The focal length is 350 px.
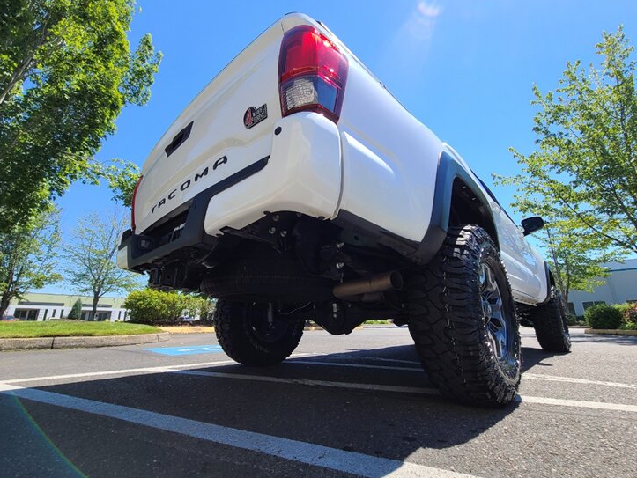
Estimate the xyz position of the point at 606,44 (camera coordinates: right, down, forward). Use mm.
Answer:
(12385, -8392, 15005)

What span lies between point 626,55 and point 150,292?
23.0 meters

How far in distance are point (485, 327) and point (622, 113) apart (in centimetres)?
1769

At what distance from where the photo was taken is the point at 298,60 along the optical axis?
1.68m

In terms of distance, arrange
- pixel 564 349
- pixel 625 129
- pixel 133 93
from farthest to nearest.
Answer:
pixel 625 129 → pixel 133 93 → pixel 564 349

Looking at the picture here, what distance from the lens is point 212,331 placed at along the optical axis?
13419mm

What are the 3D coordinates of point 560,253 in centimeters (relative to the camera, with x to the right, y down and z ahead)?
(1754, 99, 2552)

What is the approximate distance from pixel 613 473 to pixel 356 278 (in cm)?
142

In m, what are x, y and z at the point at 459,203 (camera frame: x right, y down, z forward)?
(1.24, -0.31, 3.08)

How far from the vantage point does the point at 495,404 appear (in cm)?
215

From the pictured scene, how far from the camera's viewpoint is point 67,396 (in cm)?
262

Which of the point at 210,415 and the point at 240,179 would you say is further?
the point at 210,415

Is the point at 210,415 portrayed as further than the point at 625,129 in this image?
No

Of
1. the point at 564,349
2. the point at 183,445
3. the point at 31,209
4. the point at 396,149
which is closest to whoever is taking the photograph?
the point at 183,445

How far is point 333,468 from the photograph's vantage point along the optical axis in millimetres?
1426

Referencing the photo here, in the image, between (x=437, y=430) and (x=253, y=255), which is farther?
(x=253, y=255)

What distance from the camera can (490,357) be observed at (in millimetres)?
2058

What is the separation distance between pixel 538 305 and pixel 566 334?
59 cm

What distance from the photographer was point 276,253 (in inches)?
93.0

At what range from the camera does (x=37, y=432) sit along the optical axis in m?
1.88

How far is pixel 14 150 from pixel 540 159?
18.6 metres

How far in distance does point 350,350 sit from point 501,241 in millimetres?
3506

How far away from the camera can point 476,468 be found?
4.70ft
